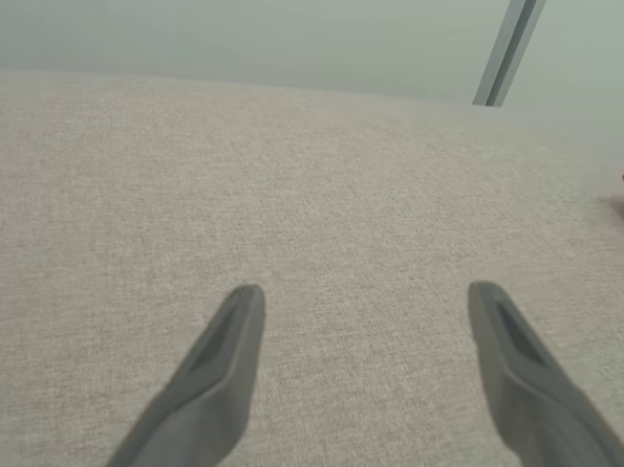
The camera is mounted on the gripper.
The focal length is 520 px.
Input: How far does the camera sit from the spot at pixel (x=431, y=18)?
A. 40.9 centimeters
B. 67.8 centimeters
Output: B
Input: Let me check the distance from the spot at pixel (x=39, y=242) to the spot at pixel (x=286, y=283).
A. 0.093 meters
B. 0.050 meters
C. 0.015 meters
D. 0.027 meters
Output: A
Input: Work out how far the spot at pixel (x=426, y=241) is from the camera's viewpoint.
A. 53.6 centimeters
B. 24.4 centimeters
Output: B
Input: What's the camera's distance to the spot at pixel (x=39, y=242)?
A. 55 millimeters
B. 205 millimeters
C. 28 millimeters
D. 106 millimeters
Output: B
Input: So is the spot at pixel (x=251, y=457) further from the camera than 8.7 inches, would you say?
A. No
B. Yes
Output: A
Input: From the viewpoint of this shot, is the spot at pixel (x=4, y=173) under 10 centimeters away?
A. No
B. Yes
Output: A
